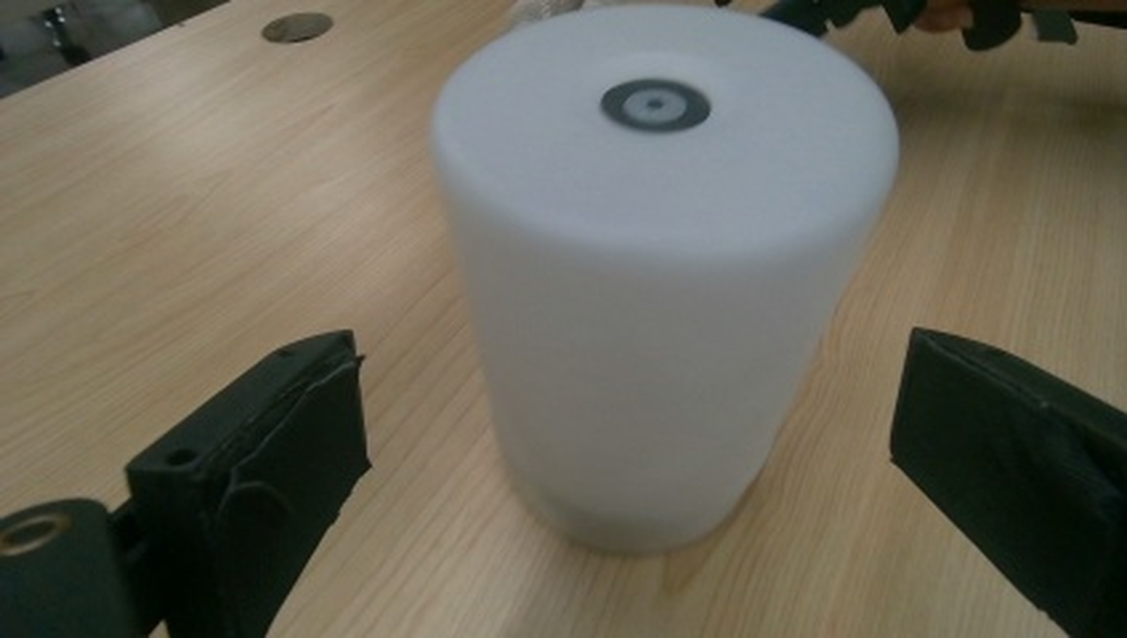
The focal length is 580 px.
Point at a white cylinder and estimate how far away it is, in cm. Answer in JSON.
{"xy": [665, 267], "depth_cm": 8.8}
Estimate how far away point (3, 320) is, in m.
0.236
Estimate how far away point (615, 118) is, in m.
0.103
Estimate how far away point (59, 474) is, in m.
0.191
